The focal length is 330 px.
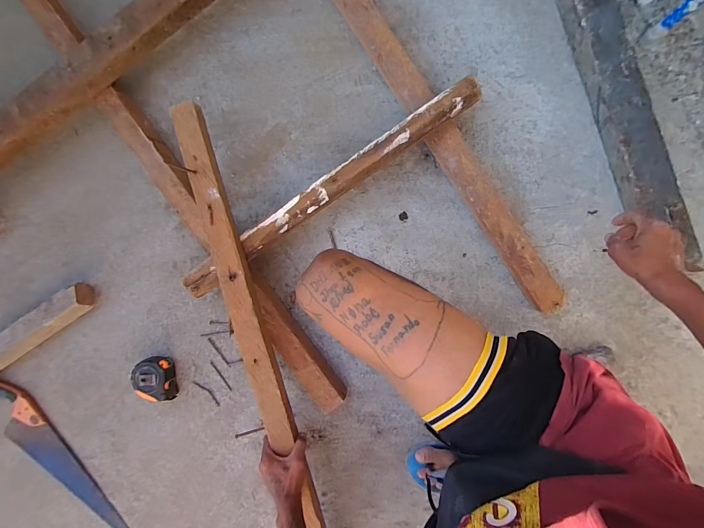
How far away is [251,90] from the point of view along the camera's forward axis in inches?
26.42

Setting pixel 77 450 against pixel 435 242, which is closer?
pixel 435 242

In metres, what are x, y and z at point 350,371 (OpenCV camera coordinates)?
(-0.003, 0.219, 0.669)

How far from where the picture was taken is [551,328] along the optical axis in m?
0.612

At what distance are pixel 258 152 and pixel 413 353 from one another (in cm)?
51.2

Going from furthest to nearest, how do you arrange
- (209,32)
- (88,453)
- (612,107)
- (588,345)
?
(88,453) → (209,32) → (588,345) → (612,107)

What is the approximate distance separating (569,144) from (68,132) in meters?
1.046

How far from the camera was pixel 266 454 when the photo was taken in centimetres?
58.7

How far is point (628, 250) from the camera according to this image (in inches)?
17.45

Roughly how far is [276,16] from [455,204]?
519 mm

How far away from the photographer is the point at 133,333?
0.718m

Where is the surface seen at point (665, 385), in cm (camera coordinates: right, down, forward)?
(56.8, 22.0, 59.3)

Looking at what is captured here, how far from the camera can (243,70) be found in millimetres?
674

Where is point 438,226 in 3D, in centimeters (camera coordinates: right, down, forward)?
(16.8, -7.3, 63.3)

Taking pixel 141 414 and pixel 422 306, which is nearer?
pixel 422 306

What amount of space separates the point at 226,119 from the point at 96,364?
2.043 ft

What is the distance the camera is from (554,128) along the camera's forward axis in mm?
599

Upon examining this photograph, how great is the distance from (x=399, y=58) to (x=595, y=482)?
64.9 cm

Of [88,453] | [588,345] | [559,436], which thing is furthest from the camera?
[88,453]

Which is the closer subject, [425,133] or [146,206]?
[425,133]

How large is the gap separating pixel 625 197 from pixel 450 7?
47.4 cm

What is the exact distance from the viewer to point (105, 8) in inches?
28.89

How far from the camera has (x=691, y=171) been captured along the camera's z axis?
571 millimetres
